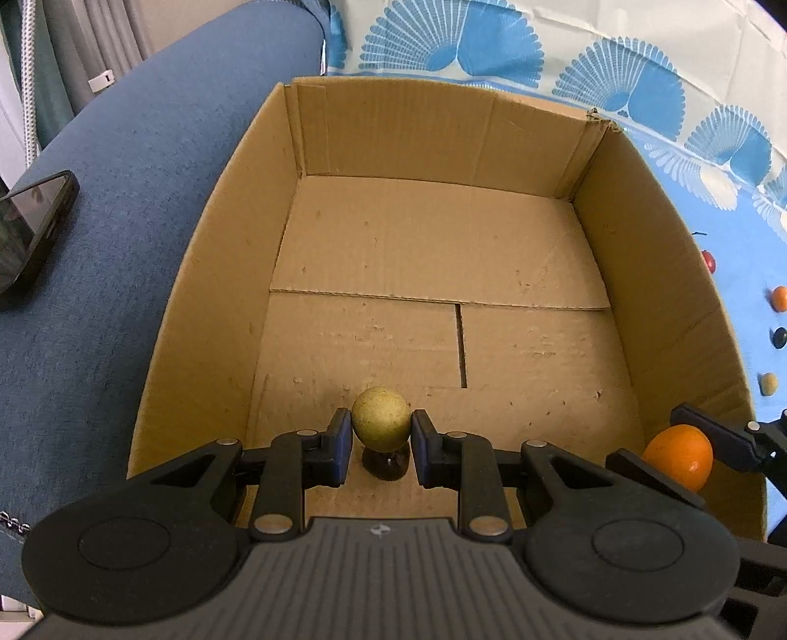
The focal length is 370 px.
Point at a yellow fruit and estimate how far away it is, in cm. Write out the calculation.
Pixel: (381, 412)
Edge pixels: (380, 386), (380, 452)
Size in the image = 452 - 386 = 66 px
Real size ≈ 2.5 cm
Depth = focal length · real size / size in the image = 370 · 2.5 / 66 = 14.0 cm
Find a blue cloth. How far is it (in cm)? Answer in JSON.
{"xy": [148, 149], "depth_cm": 16.7}
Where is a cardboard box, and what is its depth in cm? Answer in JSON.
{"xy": [482, 254], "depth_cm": 27.6}
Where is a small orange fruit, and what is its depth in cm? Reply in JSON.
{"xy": [681, 452], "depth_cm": 10.2}
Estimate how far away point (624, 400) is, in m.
0.218
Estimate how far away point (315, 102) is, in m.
0.243
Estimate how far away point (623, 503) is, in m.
0.058
